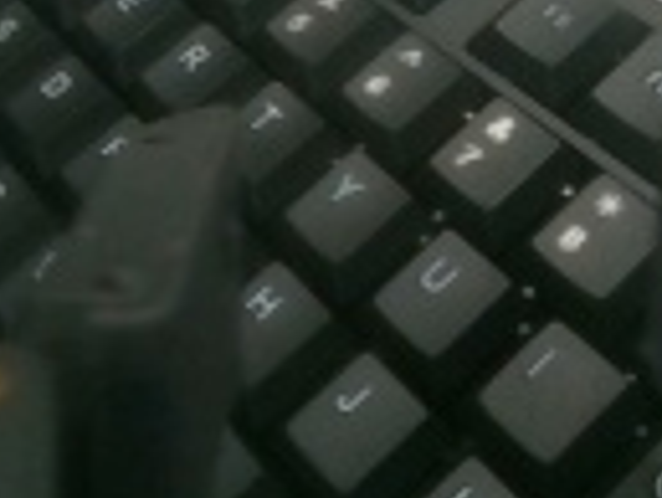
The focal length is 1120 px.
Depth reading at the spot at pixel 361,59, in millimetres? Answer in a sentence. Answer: From where the picture was taken, the spot at pixel 361,59 is about 167 millimeters away.
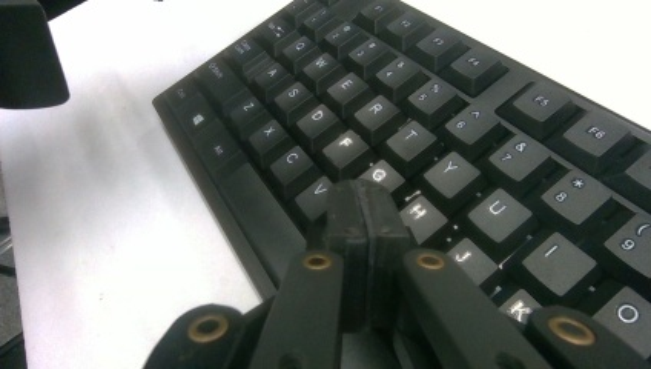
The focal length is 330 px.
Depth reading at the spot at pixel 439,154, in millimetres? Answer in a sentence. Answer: From where the picture was taken, the spot at pixel 439,154 is about 116 millimeters away.
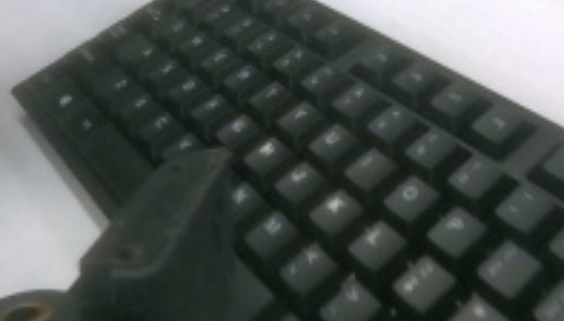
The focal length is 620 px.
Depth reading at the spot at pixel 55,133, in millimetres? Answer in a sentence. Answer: From where the picture was taken, the spot at pixel 55,133 is about 270 millimeters away.
